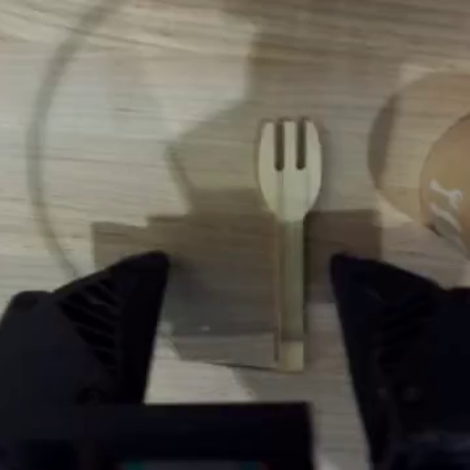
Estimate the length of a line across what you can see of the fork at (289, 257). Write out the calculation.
Real span ≈ 11.4 cm
Opposite edges: (289, 120), (289, 371)
Span in the image = 371 − 120 = 251 px
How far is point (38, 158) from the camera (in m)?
0.199
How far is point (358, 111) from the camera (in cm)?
18.9
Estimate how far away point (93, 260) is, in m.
0.212
